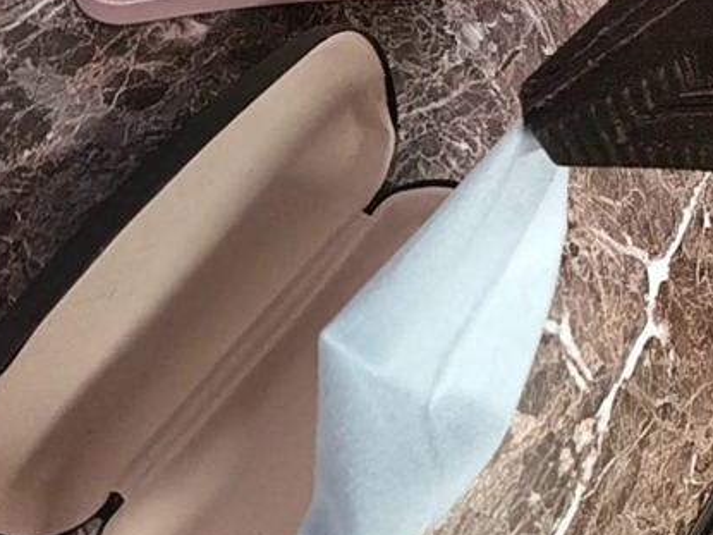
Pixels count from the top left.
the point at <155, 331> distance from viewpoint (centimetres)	14
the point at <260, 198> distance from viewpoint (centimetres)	15
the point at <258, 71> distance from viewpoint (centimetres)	13
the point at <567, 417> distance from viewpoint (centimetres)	21
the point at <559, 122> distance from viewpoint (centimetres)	10
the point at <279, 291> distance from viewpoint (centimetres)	17
